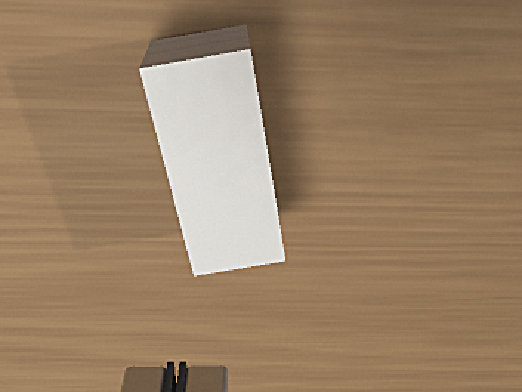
### How far off is the spot at pixel [183, 61] from whoever took this picture? I need it in cm.
16.4

### What's the depth of the spot at pixel [101, 386] in this frame? I need it in cm.
26.2

### The block at [215, 148] and the spot at pixel [423, 353]: which of them is farther from the lens?
spot at pixel [423, 353]

### how much deeper in the frame is the spot at pixel [314, 179] than the spot at pixel [164, 83]
I need it in cm.
5.2

